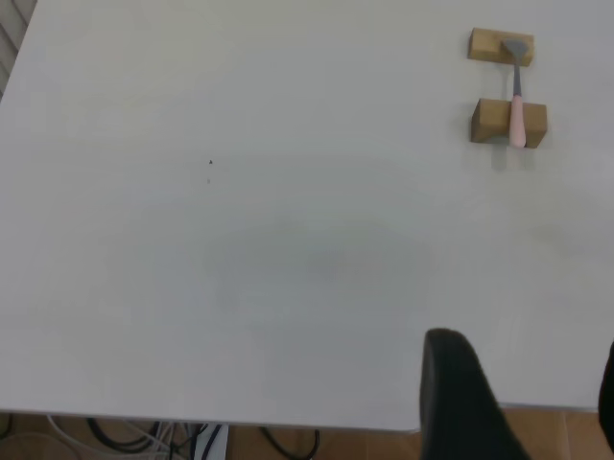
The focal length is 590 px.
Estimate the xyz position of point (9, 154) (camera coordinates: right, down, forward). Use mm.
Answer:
(-284, -77, 554)

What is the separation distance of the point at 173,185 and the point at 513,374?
1.094ft

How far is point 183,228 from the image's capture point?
0.520 metres

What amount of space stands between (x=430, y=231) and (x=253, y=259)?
0.515ft

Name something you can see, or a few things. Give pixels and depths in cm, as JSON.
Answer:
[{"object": "spoon", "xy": [516, 108], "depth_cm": 52.4}, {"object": "wooden floor", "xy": [565, 436], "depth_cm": 125.3}]

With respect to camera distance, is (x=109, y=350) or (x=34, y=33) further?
(x=34, y=33)

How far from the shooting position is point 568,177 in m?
0.542

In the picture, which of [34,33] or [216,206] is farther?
[34,33]

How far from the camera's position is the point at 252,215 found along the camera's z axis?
1.725 ft

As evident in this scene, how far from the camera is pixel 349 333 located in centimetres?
47.9

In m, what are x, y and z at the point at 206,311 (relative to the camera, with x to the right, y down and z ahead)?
(-0.088, 0.062, 0.487)

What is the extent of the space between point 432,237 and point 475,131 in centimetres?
11.3

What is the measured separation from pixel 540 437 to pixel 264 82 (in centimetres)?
102.8

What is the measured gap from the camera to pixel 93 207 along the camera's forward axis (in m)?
0.529

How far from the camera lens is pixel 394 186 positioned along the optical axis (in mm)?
539

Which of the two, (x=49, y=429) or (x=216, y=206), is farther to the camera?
(x=49, y=429)

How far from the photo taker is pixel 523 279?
0.499m

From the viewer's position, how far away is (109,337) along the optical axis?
0.478 m
